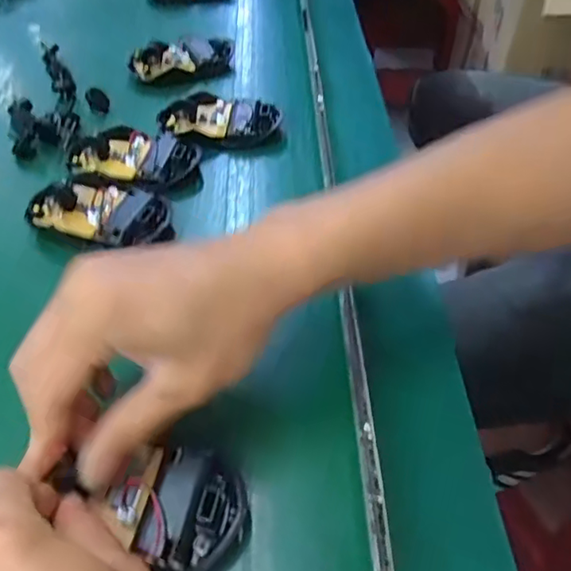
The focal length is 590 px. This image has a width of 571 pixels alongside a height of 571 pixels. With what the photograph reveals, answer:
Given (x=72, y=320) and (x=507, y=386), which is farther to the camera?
(x=507, y=386)

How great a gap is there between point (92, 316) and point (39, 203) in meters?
0.19

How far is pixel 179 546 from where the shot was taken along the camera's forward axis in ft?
0.78

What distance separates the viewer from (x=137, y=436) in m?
0.24

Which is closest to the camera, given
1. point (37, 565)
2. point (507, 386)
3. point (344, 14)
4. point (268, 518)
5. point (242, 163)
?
point (37, 565)

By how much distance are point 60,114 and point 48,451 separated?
31.3 centimetres

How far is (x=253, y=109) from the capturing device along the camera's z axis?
17.91 inches

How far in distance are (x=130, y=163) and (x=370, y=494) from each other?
278 millimetres

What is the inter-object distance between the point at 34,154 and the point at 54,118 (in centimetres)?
3.7

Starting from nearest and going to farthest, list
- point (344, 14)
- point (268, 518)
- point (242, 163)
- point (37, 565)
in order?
1. point (37, 565)
2. point (268, 518)
3. point (242, 163)
4. point (344, 14)

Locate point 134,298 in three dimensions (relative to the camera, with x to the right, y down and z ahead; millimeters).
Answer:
(-57, 5, 224)

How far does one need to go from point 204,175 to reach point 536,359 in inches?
12.60

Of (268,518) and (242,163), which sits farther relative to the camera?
(242,163)

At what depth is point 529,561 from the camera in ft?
2.75

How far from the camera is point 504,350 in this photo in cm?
50.8

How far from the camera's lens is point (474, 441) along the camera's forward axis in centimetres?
28.3

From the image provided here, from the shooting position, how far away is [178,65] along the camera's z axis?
531 millimetres

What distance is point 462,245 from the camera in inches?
11.49

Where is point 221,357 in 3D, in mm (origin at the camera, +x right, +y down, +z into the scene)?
(-26, 29, 237)

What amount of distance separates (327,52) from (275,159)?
6.09 inches

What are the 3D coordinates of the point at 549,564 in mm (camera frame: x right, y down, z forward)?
(367, 388, 824)

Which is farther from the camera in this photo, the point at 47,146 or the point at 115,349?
the point at 47,146

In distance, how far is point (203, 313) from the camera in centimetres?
23.0
